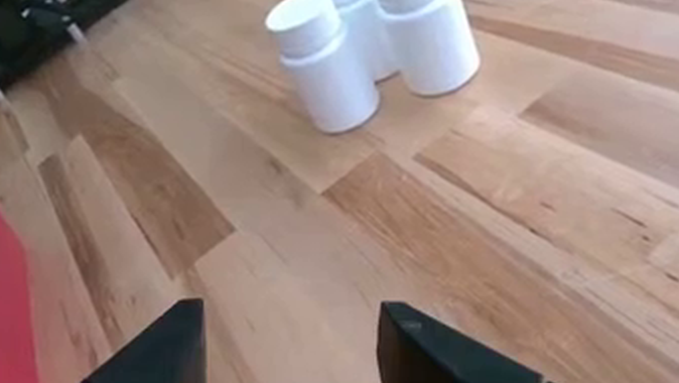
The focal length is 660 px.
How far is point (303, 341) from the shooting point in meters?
0.279

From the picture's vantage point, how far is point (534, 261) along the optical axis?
0.268m

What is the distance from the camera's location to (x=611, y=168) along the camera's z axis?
287 millimetres

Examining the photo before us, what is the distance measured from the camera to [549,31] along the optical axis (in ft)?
1.207

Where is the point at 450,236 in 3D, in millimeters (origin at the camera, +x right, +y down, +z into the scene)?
(47, 20, 292)

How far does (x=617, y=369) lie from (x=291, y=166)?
20.1cm

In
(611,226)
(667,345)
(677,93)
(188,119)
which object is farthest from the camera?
(188,119)

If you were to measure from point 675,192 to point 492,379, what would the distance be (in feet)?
0.716

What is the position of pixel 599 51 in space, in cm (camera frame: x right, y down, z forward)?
(12.4, -6.8, 34.1)

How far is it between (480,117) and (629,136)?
0.227ft

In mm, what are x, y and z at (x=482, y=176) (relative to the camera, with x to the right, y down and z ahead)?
(64, -7, 310)

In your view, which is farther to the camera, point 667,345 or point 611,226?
point 611,226

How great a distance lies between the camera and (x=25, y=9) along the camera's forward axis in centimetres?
67.1

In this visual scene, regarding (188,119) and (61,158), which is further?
(61,158)

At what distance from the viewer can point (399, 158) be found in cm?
34.0

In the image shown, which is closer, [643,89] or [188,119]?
[643,89]

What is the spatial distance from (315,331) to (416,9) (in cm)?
16.5

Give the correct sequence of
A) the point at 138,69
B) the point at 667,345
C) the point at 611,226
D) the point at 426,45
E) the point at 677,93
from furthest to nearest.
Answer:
the point at 138,69
the point at 426,45
the point at 677,93
the point at 611,226
the point at 667,345

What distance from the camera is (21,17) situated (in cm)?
65.9

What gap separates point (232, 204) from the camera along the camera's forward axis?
1.201 feet

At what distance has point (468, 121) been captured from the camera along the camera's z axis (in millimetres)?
341

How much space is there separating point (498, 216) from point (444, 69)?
9.9cm

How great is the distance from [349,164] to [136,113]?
0.727 ft
